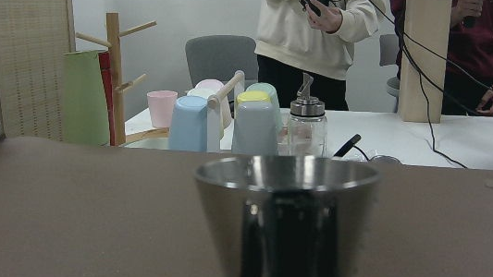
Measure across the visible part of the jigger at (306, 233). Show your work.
True size ≈ 9.1 cm
Edge pixels: (211, 233), (362, 233)
Size in the image = 362 − 211 = 151 px
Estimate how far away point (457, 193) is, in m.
0.49
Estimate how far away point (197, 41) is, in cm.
212.1
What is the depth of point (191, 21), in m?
2.48
